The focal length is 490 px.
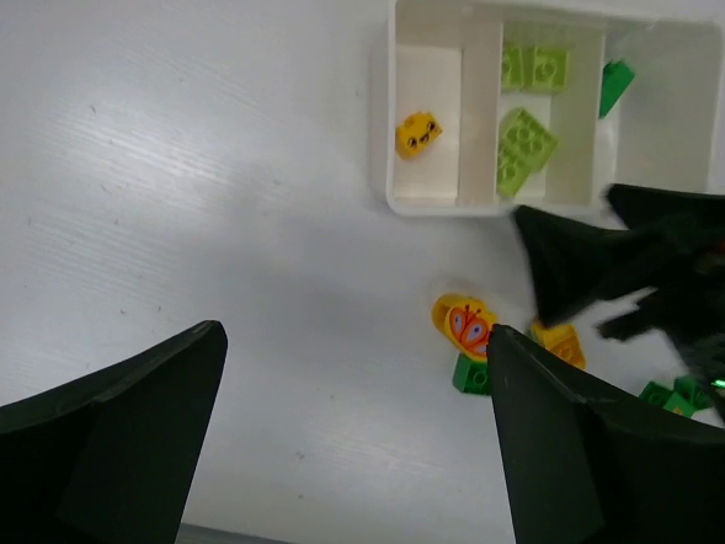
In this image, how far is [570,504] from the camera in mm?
81

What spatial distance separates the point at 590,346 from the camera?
48.0 cm

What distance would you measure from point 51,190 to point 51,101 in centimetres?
6.1

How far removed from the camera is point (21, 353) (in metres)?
0.358

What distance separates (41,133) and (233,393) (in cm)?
23.8

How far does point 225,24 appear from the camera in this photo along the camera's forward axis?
0.358 metres

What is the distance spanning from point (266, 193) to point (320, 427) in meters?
0.206

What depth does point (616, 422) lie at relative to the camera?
2.81 inches

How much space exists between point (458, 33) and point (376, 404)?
0.312m

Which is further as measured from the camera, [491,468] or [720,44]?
[491,468]

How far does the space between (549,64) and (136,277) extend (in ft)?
1.233

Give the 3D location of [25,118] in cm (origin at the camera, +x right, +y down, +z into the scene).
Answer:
(-23.4, -10.6, 33.7)

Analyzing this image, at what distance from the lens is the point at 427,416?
17.63 inches

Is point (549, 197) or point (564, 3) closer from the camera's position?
point (564, 3)

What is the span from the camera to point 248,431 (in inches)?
16.09

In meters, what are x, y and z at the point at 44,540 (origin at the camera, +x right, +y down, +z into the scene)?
(-0.050, 0.042, 0.075)

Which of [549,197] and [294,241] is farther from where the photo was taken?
[549,197]

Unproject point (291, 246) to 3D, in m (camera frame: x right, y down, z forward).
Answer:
(-0.058, -0.020, 0.394)

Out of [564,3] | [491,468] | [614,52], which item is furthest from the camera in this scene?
[491,468]

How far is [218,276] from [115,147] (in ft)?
0.391

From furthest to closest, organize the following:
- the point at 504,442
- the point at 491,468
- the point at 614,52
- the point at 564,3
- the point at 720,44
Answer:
the point at 491,468 → the point at 614,52 → the point at 720,44 → the point at 564,3 → the point at 504,442

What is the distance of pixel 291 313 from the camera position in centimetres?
40.2

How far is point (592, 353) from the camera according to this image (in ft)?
1.580
